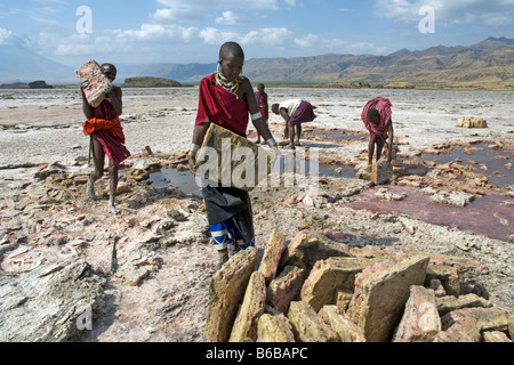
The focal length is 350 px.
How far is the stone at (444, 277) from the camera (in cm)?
257.8
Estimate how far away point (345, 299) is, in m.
2.434
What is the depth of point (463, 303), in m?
2.283
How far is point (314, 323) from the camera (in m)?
2.098
